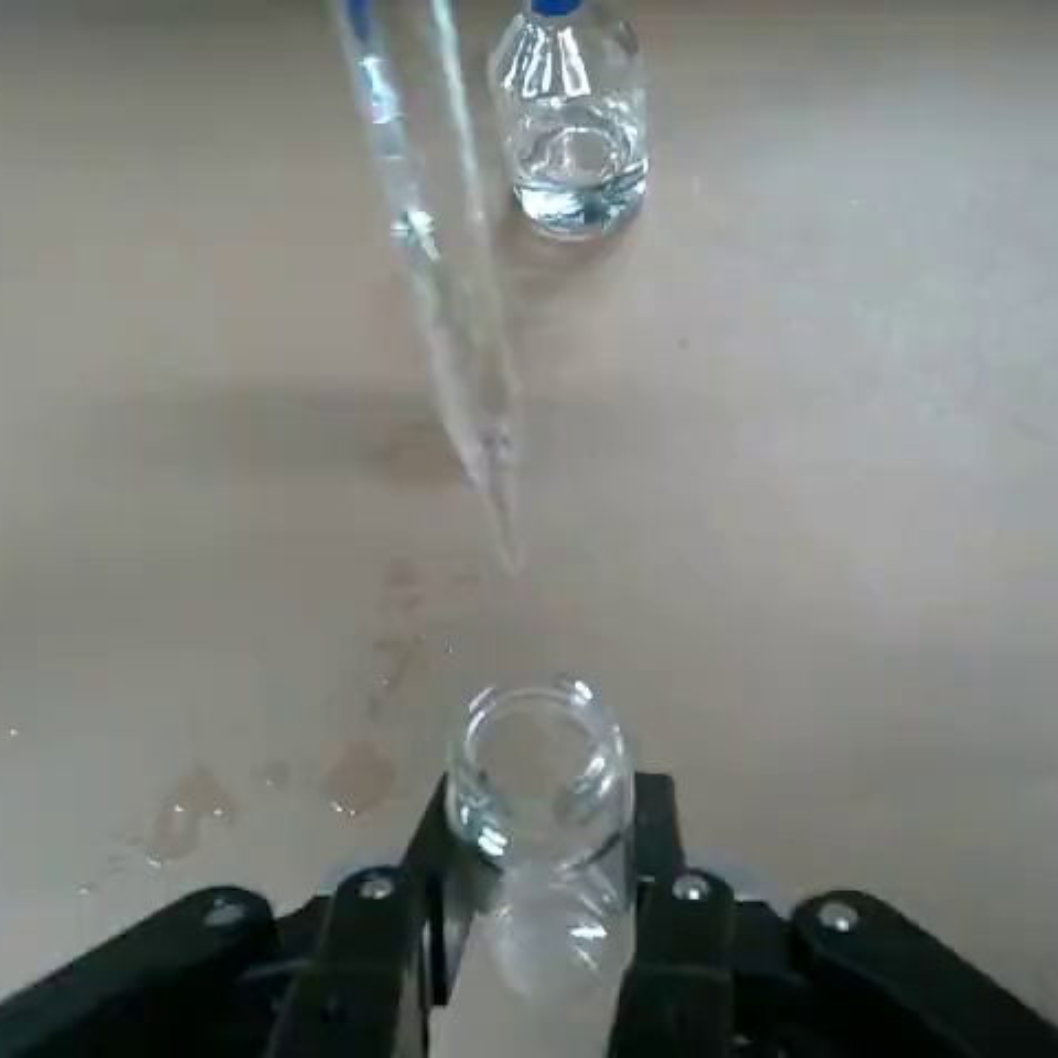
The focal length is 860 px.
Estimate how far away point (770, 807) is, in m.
0.257
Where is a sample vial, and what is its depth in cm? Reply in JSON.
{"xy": [541, 774], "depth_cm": 13.5}
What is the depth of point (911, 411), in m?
0.307
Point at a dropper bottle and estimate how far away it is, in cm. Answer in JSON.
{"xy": [569, 126], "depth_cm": 31.8}
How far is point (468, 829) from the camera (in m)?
0.130
